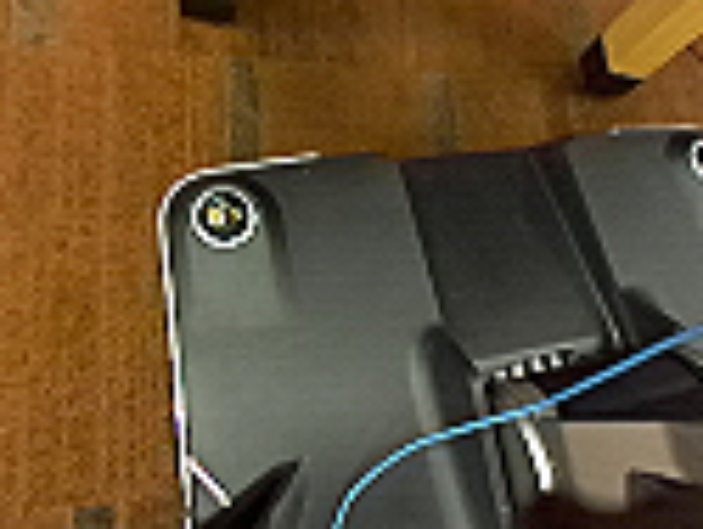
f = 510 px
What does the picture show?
A blurry view of a dark grey plastic object with rounded corners and a blue cable across it, over an orange-brown floor with a yellow leg at the upper right.

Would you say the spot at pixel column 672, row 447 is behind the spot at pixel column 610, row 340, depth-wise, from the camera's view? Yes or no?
No.

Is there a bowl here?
No, there is no bowl in view.

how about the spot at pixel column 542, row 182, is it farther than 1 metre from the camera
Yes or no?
No.

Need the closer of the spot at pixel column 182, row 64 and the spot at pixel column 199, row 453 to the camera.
The spot at pixel column 199, row 453.

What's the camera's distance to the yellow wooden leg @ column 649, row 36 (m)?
~0.771 metres.

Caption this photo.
A blue cable crosses a dark grey plastic object above a brown floor.

